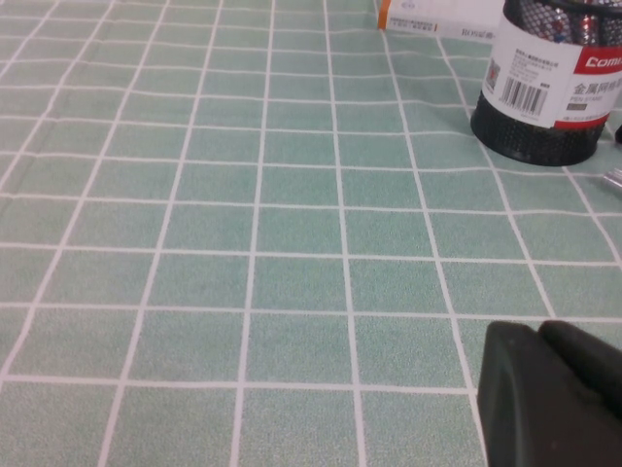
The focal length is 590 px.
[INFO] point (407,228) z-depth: 333 mm
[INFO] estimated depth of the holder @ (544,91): 355 mm
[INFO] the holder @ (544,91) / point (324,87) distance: 174 mm
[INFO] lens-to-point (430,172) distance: 377 mm
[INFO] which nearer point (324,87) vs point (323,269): Point (323,269)
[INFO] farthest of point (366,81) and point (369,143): Point (366,81)
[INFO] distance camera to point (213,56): 505 mm
